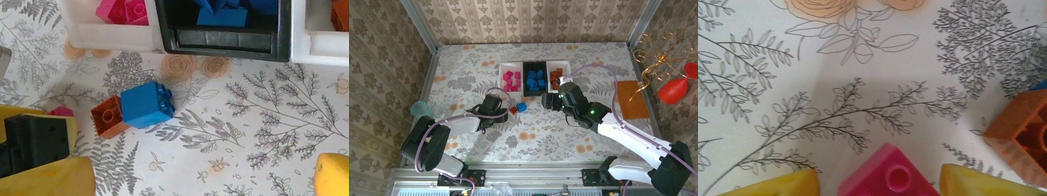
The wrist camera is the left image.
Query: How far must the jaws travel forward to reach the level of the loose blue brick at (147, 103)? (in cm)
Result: Roughly 17.6 cm.
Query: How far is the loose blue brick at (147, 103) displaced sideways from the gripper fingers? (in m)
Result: 0.050 m to the left, roughly.
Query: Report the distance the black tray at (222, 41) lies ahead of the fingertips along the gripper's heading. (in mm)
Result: 193 mm ahead.
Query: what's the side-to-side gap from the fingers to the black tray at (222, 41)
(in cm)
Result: Around 2.0 cm to the right.
